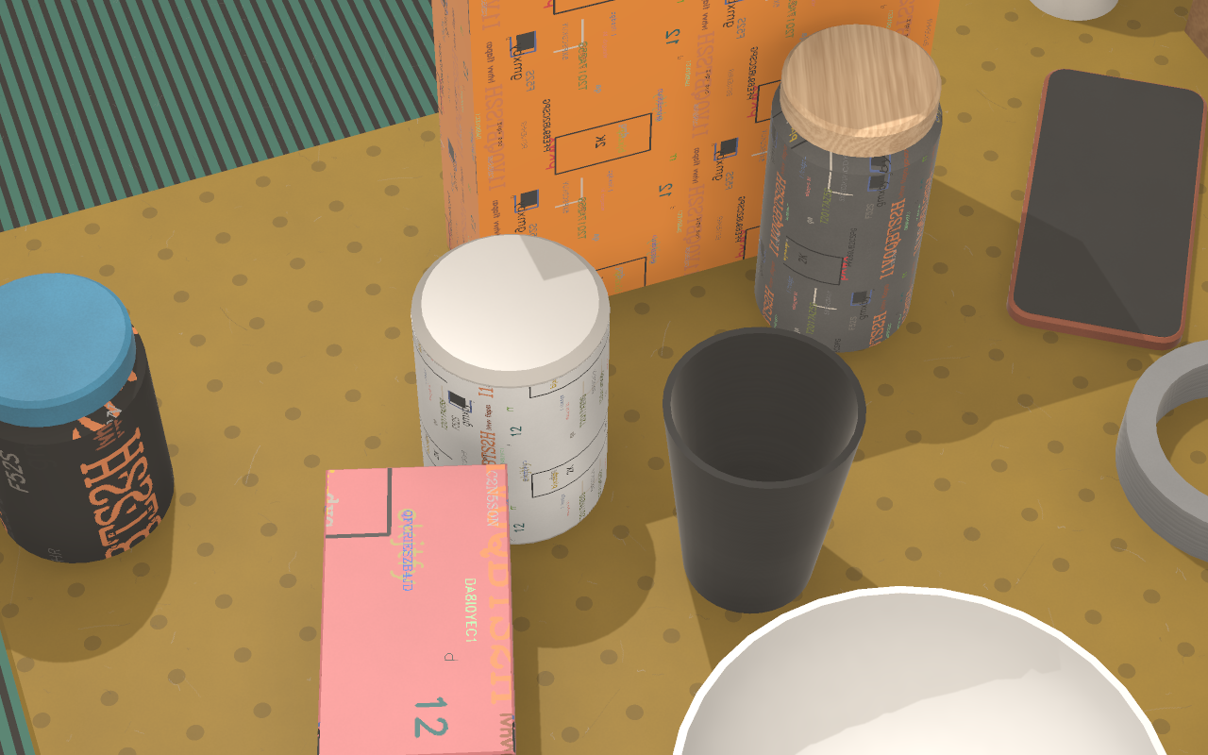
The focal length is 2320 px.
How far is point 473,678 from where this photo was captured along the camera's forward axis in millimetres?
802

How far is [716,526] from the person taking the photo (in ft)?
2.808

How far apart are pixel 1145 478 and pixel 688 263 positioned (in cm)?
21.7

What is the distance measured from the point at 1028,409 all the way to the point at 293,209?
33.4 centimetres

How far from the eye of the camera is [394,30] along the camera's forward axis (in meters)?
2.334

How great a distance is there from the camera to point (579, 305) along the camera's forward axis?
0.861 m

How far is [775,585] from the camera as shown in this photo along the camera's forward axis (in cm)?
89.0

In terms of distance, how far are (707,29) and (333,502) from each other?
234mm

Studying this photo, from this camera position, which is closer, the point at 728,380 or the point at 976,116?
the point at 728,380

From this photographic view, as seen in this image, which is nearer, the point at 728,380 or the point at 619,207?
the point at 728,380

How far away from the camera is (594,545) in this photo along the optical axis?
92.7 centimetres

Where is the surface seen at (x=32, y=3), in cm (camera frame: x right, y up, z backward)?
(-57.8, 37.9, -235.2)

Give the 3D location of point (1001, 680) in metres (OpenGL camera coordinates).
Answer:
(0.146, -0.111, -0.852)

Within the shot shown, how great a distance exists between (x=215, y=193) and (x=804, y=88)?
292 millimetres

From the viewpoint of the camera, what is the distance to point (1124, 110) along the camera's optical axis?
1.069 m

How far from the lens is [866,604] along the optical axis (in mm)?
843

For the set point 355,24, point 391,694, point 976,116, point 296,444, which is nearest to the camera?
point 391,694

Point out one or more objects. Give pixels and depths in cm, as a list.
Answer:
- can (517, 374): 84.2 cm
